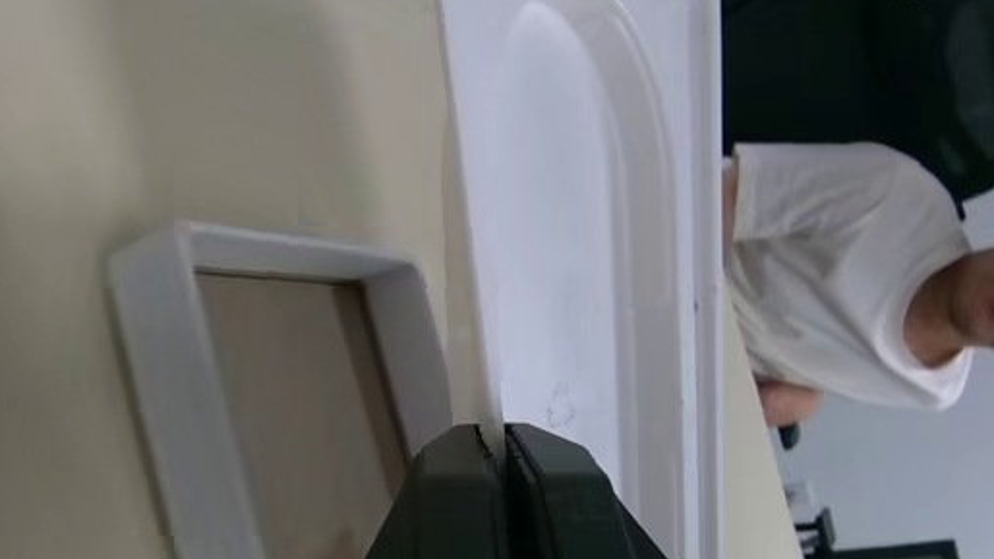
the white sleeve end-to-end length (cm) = 19.7
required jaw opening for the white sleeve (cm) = 10.8
